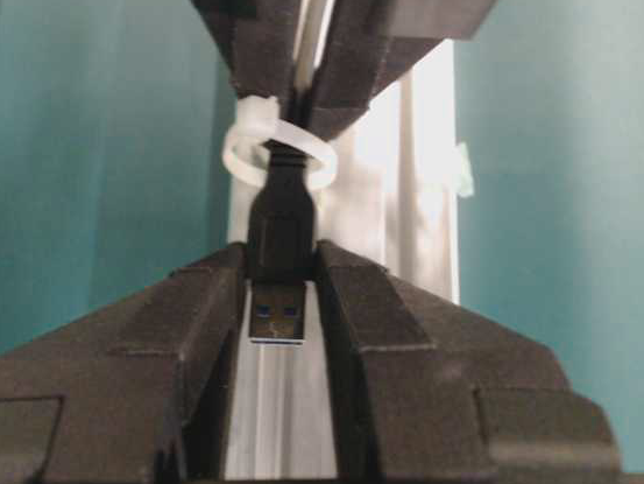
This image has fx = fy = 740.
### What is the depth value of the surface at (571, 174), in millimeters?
225

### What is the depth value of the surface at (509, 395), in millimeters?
87

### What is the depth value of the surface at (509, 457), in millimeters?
75

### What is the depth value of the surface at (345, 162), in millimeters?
204

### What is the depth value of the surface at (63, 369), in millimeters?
89

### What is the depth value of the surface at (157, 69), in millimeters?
234

